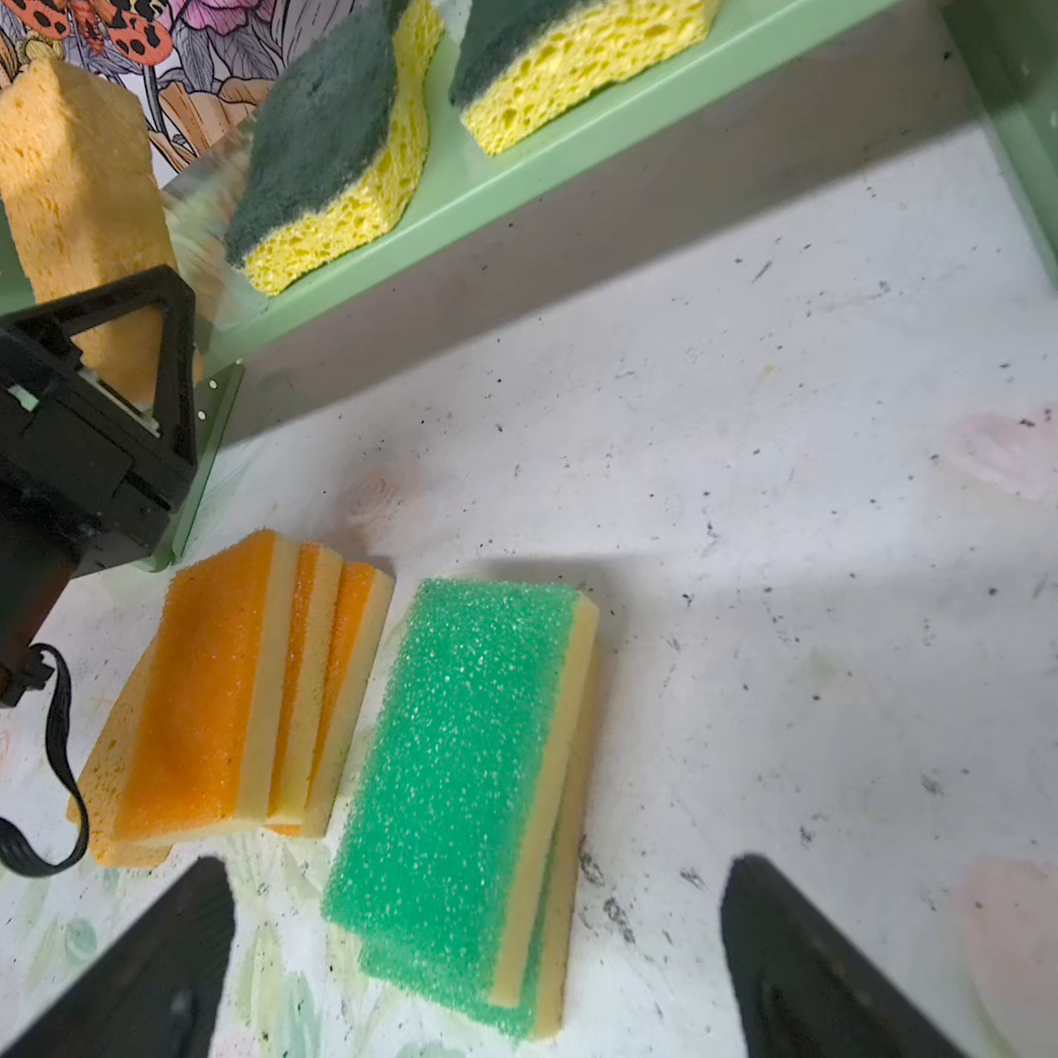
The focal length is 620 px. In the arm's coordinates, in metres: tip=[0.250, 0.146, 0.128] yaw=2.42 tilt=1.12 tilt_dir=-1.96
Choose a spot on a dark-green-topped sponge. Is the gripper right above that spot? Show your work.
Dark-green-topped sponge: at (577, 17)
Where the gripper would land: (702, 915)
Offset right in the picture: about 0.045 m, after correcting for the viewing angle (in raw pixels, the point is left of the landing spot)
Offset up in the picture: about 0.164 m
Picture right, in the arm's axes = (cos(yaw), sin(yaw)) = (cos(2.42), sin(2.42)) = (-0.751, 0.661)
Picture up, in the arm's axes = (-sin(yaw), cos(yaw)) = (-0.661, -0.751)
Move = offset right * picture right + offset up * picture up = 0.045 * (-0.751, 0.661) + 0.164 * (-0.661, -0.751) = (-0.142, -0.093) m
Goal = tip + move = (0.250, 0.146) + (-0.142, -0.093) = (0.108, 0.053) m
Distance to move = sqrt((-0.142)^2 + (-0.093)^2) = 0.170 m
Lined up (within 0.02 m)? 0.170 >= 0.02, so no
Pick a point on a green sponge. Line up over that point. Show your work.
Green sponge: at (435, 883)
Where the gripper would land: (702, 915)
Offset right in the picture: about -0.066 m
Offset up in the picture: about 0.008 m
Picture right, in the arm's axes = (cos(yaw), sin(yaw)) = (cos(2.42), sin(2.42)) = (-0.751, 0.661)
Picture up, in the arm's axes = (-sin(yaw), cos(yaw)) = (-0.661, -0.751)
Move = offset right * picture right + offset up * picture up = -0.066 * (-0.751, 0.661) + 0.008 * (-0.661, -0.751) = (0.044, -0.050) m
Goal = tip + move = (0.250, 0.146) + (0.044, -0.050) = (0.294, 0.096) m
Distance to move = sqrt(0.044^2 + (-0.050)^2) = 0.067 m
Lined up before moving (within 0.02 m)? 0.067 >= 0.02, so no
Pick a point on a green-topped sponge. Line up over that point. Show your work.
Green-topped sponge: at (338, 156)
Where the gripper would land: (702, 915)
Offset right in the picture: about -0.030 m
Offset up in the picture: about 0.181 m
Picture right, in the arm's axes = (cos(yaw), sin(yaw)) = (cos(2.42), sin(2.42)) = (-0.751, 0.661)
Picture up, in the arm's axes = (-sin(yaw), cos(yaw)) = (-0.661, -0.751)
Move = offset right * picture right + offset up * picture up = -0.030 * (-0.751, 0.661) + 0.181 * (-0.661, -0.751) = (-0.097, -0.156) m
Goal = tip + move = (0.250, 0.146) + (-0.097, -0.156) = (0.153, -0.010) m
Distance to move = sqrt((-0.097)^2 + (-0.156)^2) = 0.184 m
Lined up before moving (within 0.02 m)? 0.184 >= 0.02, so no
